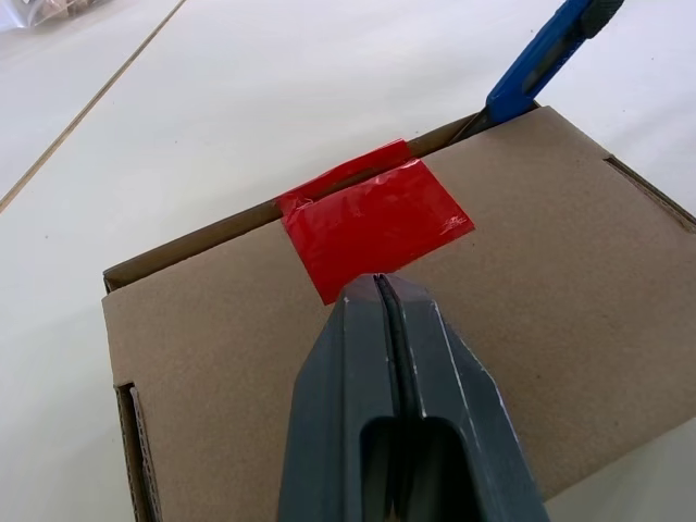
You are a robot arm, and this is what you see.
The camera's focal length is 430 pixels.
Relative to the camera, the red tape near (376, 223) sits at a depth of 0.118 m.
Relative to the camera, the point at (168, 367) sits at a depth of 0.101 m.
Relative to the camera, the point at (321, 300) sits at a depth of 0.108 m.
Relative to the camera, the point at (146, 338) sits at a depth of 0.105 m.
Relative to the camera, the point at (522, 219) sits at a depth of 0.117 m.
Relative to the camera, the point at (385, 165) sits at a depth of 0.132 m.
